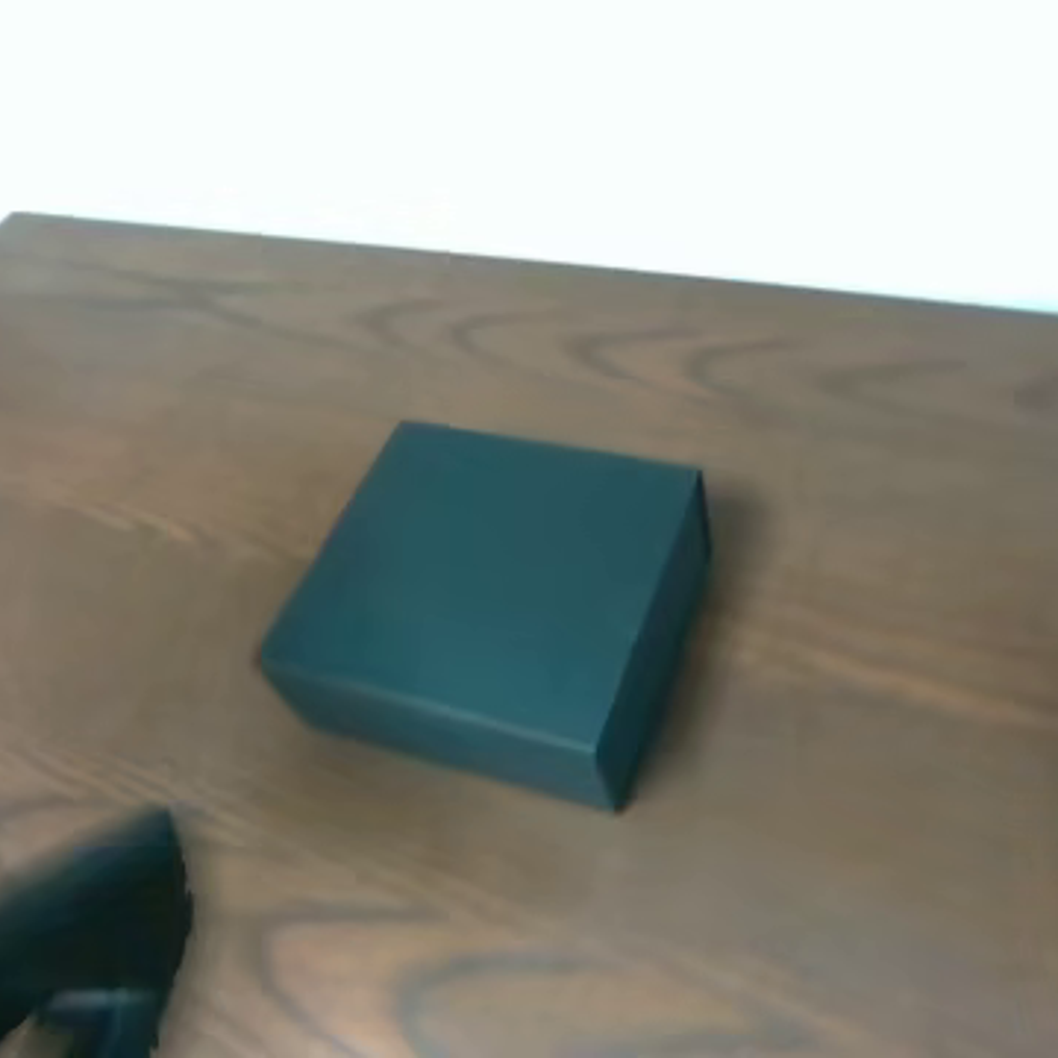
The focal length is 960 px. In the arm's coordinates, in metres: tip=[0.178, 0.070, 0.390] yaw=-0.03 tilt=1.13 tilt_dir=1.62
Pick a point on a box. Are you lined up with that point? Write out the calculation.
Box: pixel (483, 621)
Going straight down, the gripper lands: below the picture
Offset right in the picture ≈ -0.133 m
Offset up in the picture ≈ 0.250 m
Picture right, in the arm's axes = (cos(yaw), sin(yaw)) = (cos(-0.03), sin(-0.03)) = (1.000, -0.030)
Picture up, in the arm's axes = (-sin(yaw), cos(yaw)) = (0.030, 1.000)
Move = offset right * picture right + offset up * picture up = -0.133 * (1.000, -0.030) + 0.250 * (0.030, 1.000) = (-0.126, 0.254) m
Goal = tip + move = (0.178, 0.070) + (-0.126, 0.254) = (0.052, 0.324) m
Distance to move = sqrt((-0.126)^2 + 0.254^2) = 0.284 m
Lined up (within 0.02 m)? 0.284 >= 0.02, so no
